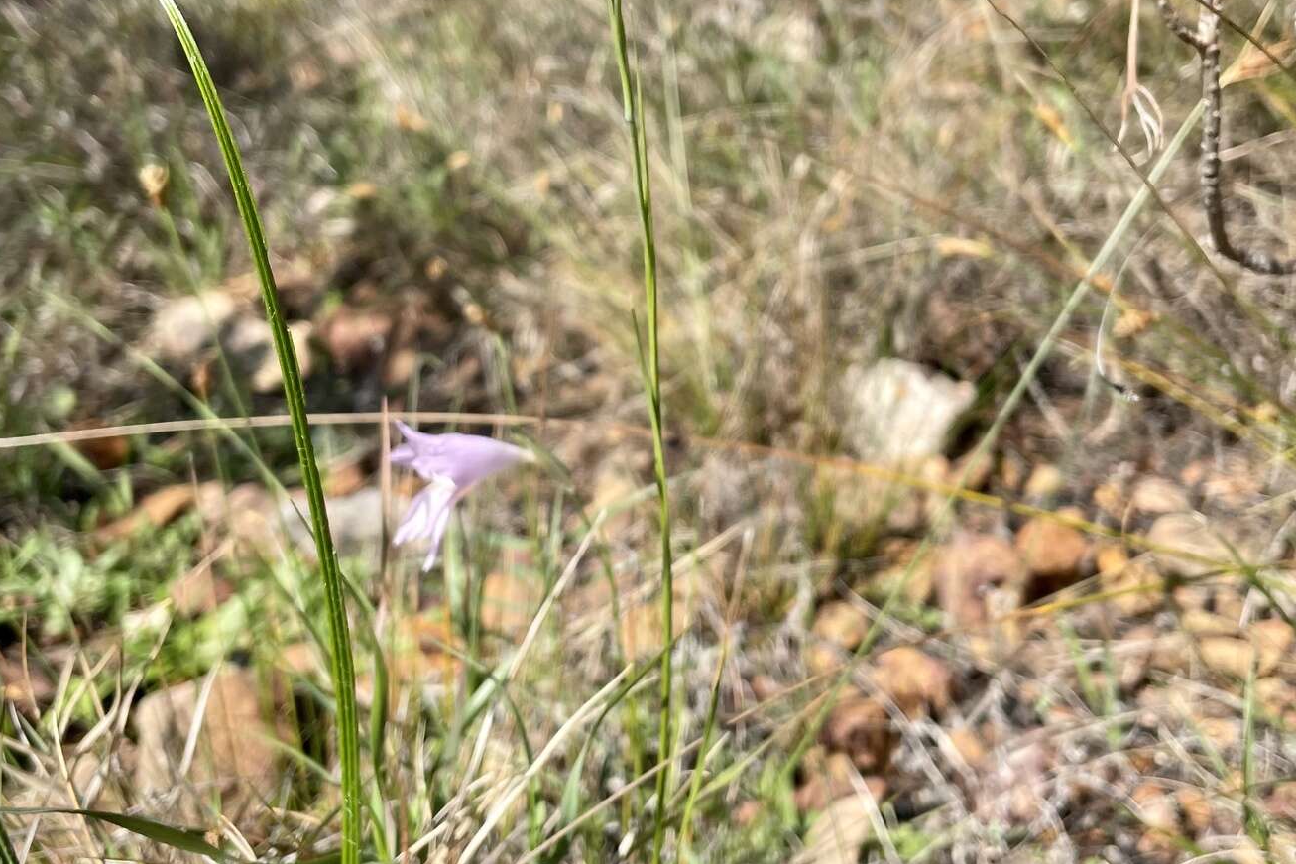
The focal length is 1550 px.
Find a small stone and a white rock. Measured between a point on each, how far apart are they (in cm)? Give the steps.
Small stone: at (214, 739), depth ~ 67.7 cm
White rock: at (900, 412), depth ~ 87.4 cm
Gap in the image plane ~ 36.1 cm
Depth gap = 87.4 - 67.7 = 19.7 cm
Straight-line distance = sqrt(gap in the image plane**2 + depth gap**2) = sqrt(36.1**2 + 19.7**2) = 41.1 cm
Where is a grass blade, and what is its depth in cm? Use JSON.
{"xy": [338, 700], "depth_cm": 35.8}
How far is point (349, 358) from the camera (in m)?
1.14
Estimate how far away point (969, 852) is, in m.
0.64
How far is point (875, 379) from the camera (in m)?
0.89
